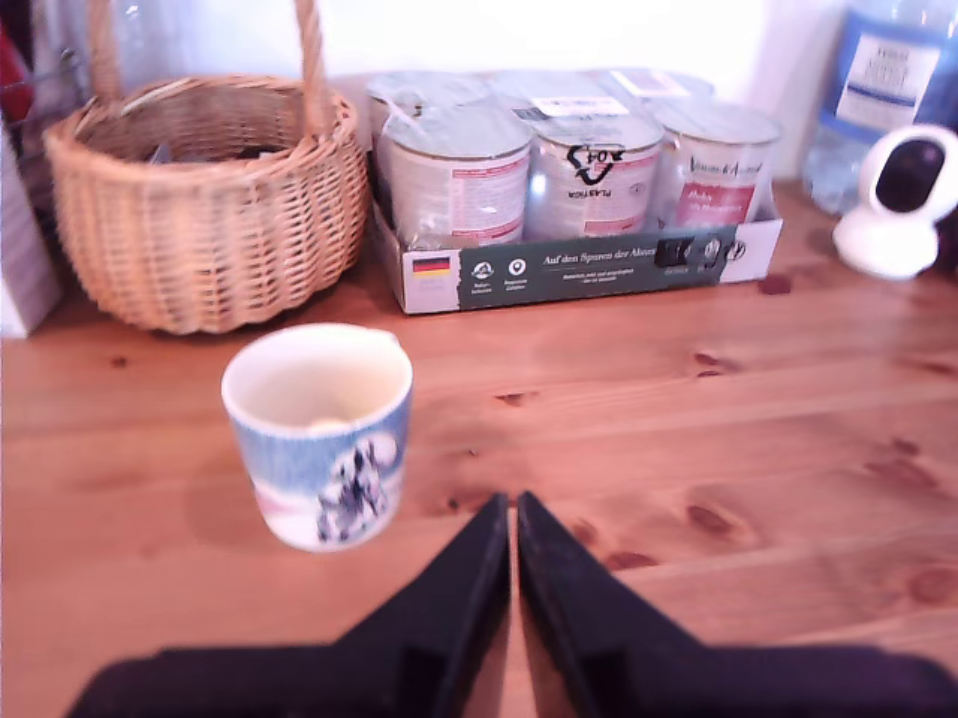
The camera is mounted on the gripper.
How wide should I open the fingers to get around the cup at pixel 318,395? Tell me briefly. Answer: A grasp on the cup at pixel 318,395 requires a jaw opening of about 0.075m.
What's the biggest dimension of the cup at pixel 318,395? Tell me briefly. Answer: The longest side of the cup at pixel 318,395 is approximately 0.108m.
